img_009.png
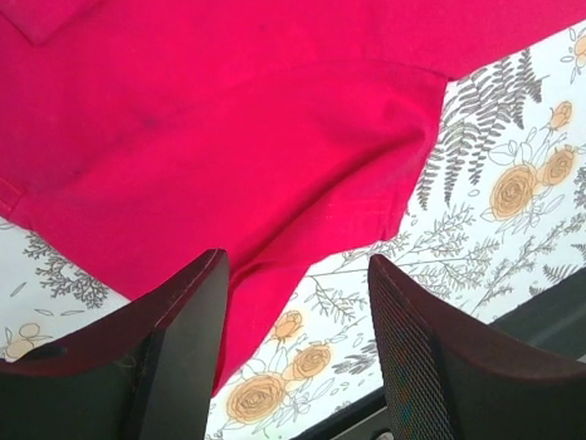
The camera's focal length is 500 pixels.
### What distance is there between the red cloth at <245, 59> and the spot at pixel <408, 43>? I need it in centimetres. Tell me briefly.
Somewhere around 8.5 cm.

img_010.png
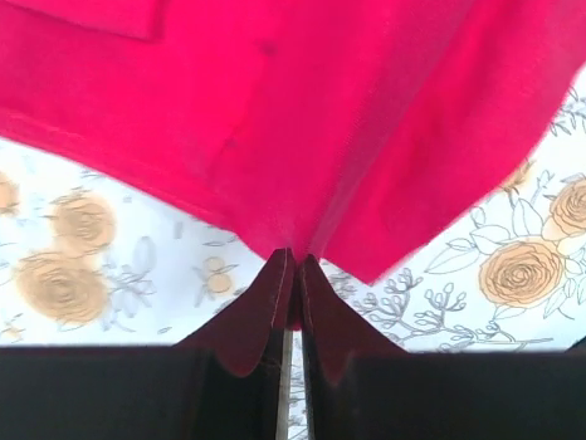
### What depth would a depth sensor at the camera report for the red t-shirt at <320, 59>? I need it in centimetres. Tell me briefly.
Roughly 17.7 cm from the viewpoint.

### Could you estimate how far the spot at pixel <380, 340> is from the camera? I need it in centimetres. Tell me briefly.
It's roughly 8.5 cm from the lens.

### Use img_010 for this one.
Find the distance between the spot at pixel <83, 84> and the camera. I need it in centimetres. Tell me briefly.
Roughly 19.3 cm from the viewpoint.

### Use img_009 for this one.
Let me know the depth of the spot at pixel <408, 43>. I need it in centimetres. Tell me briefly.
It's about 23.9 cm away.

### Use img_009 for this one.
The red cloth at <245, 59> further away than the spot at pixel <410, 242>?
No.

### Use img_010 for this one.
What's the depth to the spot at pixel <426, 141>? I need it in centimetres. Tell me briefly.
It's roughly 19.1 cm from the lens.

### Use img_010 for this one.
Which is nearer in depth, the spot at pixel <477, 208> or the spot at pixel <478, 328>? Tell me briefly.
The spot at pixel <477, 208> is closer to the camera.

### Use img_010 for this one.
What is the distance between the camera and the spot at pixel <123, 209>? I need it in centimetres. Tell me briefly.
Estimated at 21.9 cm.

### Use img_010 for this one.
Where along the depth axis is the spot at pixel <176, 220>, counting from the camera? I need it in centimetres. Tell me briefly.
Estimated at 22.1 cm.

